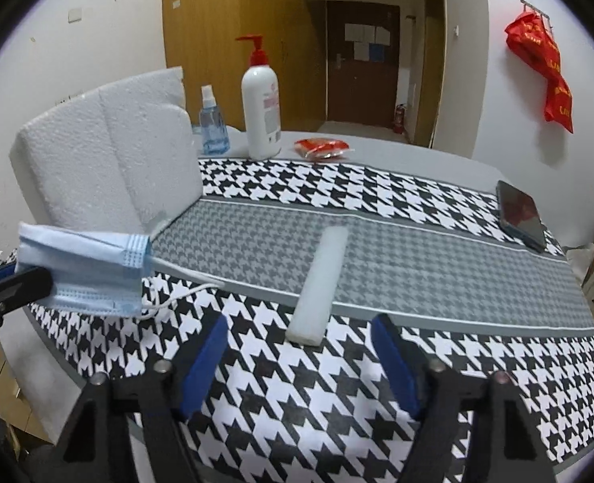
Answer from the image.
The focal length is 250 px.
Estimate depth: the point at (388, 347).
0.3 ft.

Please report the distance between the lens and the point at (155, 141).
0.6 ft.

camera to the point at (350, 96) distance pls
10.4 ft.

Tell me which of the point at (227, 261) and the point at (437, 63) is more distant from the lens.
The point at (437, 63).

What depth does the camera see the point at (228, 123) at?
4.5 ft.

